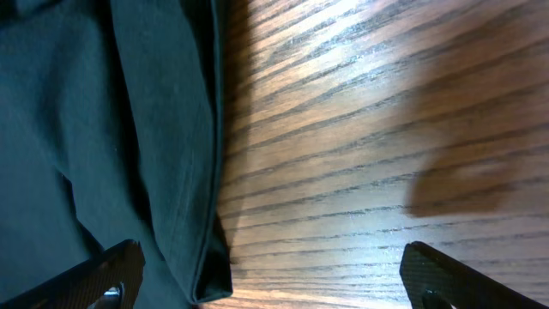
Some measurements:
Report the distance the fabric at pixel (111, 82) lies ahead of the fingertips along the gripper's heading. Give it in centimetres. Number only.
6.2
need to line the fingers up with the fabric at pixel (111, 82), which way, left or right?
left
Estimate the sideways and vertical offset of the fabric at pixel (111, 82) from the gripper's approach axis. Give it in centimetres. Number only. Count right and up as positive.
[-7.7, 4.7]
